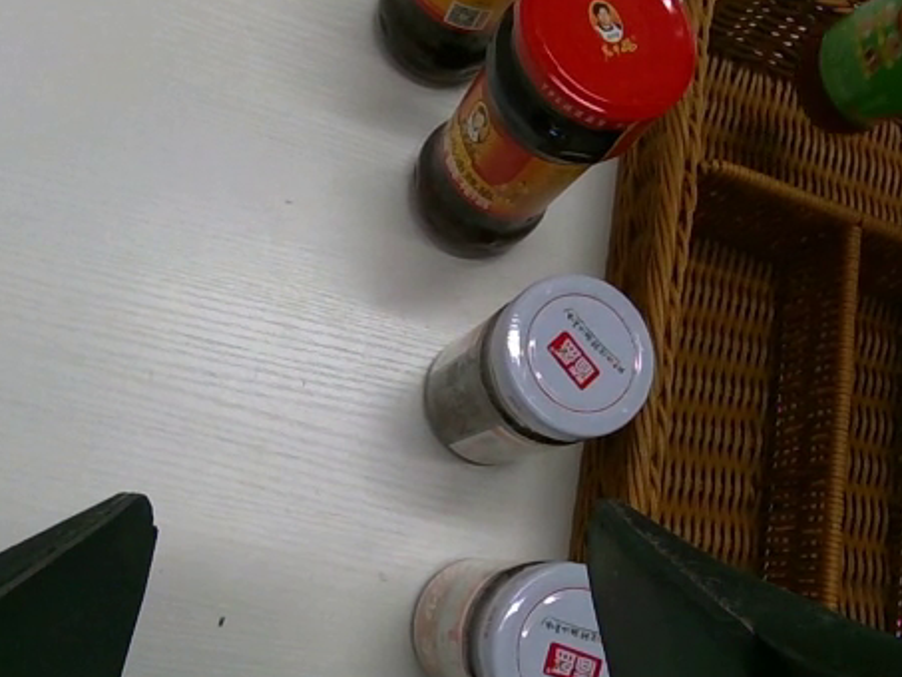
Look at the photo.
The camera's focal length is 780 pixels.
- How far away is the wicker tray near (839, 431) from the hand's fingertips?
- about 29.1 cm
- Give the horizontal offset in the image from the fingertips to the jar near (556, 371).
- 6.3 cm right
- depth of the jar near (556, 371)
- about 27.8 cm
